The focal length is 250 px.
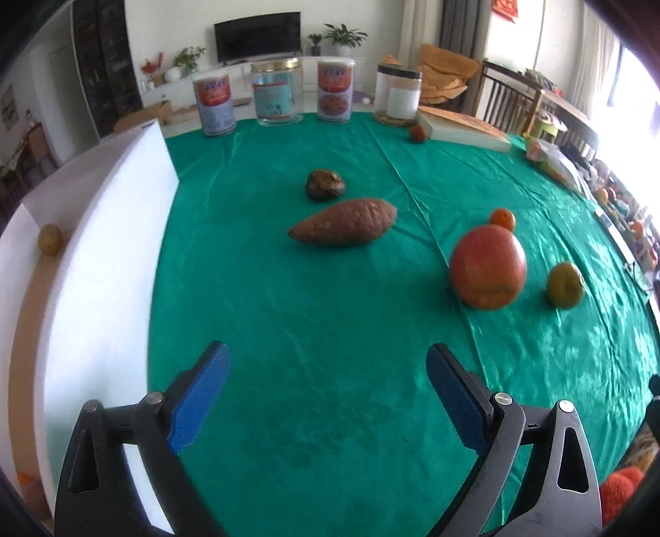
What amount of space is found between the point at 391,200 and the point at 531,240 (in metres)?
0.195

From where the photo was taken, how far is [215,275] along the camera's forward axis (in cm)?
20.5

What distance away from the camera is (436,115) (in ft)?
1.267

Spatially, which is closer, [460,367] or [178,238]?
[460,367]

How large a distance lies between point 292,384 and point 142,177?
229mm

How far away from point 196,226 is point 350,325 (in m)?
0.187

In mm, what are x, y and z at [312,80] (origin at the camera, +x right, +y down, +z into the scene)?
(-144, -1937, 2034)

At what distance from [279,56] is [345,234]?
37.6 centimetres

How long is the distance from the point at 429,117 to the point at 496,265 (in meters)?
0.381

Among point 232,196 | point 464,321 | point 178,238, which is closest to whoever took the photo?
point 464,321

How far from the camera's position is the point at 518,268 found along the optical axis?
14.7 cm

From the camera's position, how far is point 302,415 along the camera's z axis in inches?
5.67

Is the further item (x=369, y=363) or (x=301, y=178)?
(x=301, y=178)

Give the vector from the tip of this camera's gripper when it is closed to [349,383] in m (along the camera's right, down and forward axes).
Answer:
(0.015, 0.039, 0.026)

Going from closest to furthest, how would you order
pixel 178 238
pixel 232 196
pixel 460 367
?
pixel 460 367
pixel 178 238
pixel 232 196

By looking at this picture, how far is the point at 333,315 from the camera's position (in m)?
0.187

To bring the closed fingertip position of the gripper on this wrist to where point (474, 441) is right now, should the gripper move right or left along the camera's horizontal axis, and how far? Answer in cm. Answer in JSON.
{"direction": "right", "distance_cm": 4.9}

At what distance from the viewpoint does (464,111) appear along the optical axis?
1850mm

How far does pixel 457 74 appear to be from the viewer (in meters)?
1.457

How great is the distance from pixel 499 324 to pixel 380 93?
40.6 centimetres

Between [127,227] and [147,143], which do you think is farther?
[147,143]

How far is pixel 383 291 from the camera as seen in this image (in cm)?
19.9

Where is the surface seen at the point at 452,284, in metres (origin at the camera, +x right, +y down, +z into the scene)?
(0.102, 0.010, 0.188)

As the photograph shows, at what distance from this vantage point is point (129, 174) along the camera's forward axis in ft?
0.523

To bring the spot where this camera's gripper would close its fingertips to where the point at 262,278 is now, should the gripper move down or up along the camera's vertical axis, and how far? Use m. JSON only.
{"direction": "up", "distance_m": 0.030}

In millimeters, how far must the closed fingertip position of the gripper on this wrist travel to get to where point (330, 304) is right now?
62

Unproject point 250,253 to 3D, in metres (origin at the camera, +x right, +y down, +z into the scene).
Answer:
(-0.068, -0.017, 0.219)
